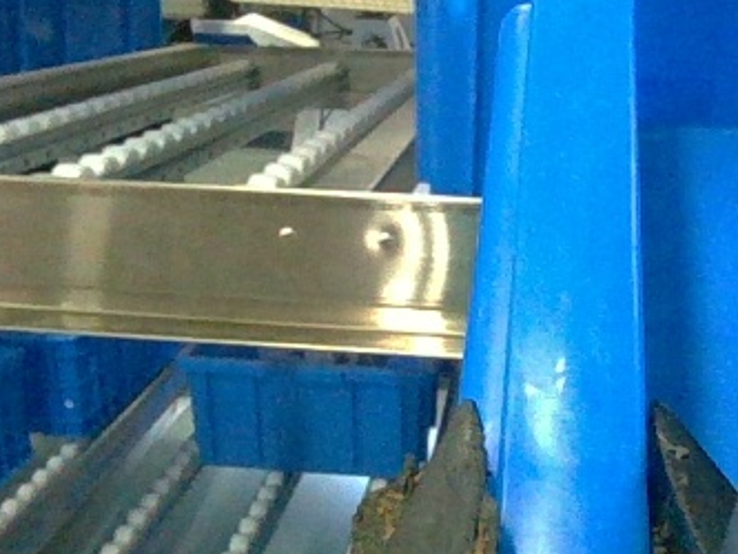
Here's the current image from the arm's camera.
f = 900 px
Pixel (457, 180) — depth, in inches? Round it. 23 inches
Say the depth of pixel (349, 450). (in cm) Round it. 129 centimeters
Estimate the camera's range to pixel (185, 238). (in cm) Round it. 55 centimeters
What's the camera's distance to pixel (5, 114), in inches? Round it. 37 inches
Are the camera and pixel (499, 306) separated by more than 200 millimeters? no
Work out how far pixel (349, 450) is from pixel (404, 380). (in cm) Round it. 15 centimeters
